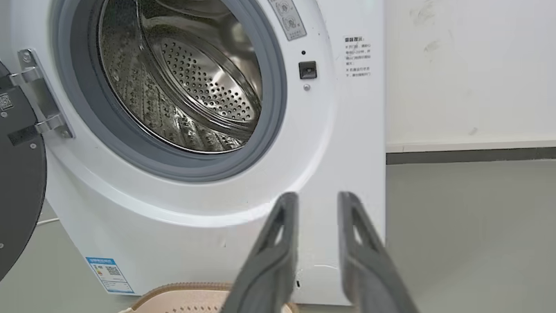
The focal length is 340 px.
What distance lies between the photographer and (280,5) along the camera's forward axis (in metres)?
0.424

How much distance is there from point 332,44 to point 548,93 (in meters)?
0.863

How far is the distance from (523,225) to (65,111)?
0.990m

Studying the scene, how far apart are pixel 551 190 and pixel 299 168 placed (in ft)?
2.614

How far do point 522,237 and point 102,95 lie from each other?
3.020 ft

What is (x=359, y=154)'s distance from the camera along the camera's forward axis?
47.3 centimetres

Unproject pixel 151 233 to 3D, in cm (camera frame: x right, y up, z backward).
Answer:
(-23.4, -14.4, -64.6)

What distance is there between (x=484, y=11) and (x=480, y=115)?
29.0 cm

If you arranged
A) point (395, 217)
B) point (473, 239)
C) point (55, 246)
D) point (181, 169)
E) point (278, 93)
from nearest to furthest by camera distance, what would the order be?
1. point (278, 93)
2. point (181, 169)
3. point (473, 239)
4. point (395, 217)
5. point (55, 246)

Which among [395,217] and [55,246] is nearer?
[395,217]

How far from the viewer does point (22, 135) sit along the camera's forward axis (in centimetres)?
53.4

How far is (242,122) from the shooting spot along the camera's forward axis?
2.992 feet

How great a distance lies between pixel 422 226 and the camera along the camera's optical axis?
841 millimetres

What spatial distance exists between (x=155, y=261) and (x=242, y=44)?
20.40 inches

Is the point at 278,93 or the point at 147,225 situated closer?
the point at 278,93

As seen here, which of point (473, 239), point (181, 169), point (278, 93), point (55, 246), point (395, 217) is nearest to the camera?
point (278, 93)

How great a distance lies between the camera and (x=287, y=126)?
0.500 m

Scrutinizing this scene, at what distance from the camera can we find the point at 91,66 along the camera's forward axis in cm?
57.0

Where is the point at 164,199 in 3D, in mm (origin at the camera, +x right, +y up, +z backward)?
(-200, -77, -619)

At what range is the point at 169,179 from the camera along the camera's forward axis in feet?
1.961

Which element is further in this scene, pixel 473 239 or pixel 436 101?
pixel 436 101

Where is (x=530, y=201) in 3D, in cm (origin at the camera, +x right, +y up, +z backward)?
(67.5, -11.7, -84.3)

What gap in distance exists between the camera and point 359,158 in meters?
0.476
